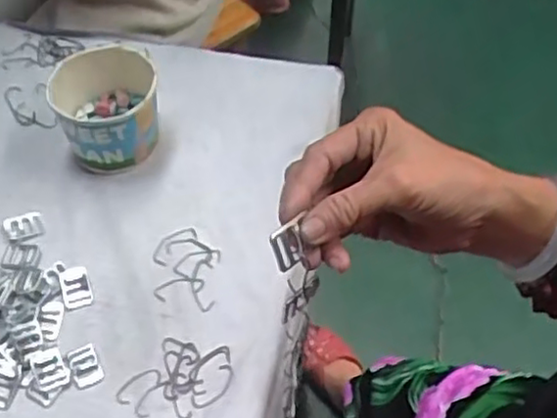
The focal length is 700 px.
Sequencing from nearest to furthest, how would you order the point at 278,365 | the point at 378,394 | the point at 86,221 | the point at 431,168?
the point at 431,168
the point at 278,365
the point at 86,221
the point at 378,394

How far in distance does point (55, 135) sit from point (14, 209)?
8.0 centimetres

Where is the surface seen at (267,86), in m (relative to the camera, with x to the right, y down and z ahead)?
(-0.011, -0.118, 0.669)

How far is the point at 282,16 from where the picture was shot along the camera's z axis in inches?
83.64

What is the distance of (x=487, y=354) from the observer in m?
1.464

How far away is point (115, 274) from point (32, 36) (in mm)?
291

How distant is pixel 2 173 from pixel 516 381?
503 millimetres

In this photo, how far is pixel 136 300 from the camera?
0.538 meters

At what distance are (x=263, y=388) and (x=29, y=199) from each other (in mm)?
268

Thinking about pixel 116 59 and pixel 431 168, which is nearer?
pixel 431 168

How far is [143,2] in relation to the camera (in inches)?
32.60

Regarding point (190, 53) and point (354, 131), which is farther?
point (190, 53)

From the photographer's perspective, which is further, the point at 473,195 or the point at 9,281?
the point at 9,281

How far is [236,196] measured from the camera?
0.592 m

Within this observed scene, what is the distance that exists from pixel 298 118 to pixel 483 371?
30.8cm

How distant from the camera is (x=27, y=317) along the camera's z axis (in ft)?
1.675

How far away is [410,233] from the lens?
0.390 meters

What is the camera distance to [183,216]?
0.575m

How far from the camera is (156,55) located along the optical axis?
0.688m

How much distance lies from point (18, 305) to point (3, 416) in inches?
3.21

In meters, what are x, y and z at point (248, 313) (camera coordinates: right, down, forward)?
(-0.023, 0.079, 0.525)

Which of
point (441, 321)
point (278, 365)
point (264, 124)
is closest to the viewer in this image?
point (278, 365)

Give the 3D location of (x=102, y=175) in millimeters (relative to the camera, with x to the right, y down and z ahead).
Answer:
(-155, -29, 602)
